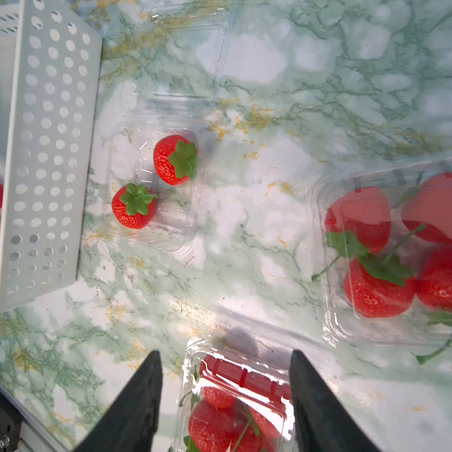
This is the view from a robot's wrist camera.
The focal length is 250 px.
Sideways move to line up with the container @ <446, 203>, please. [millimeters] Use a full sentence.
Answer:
The arm's lateral step to align the jaws with the container @ <446, 203> is 127 millimeters right.
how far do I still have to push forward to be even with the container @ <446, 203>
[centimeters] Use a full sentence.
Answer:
Only counting the approach direction, the container @ <446, 203> is forward of the fingertip plane by 6.9 centimeters.
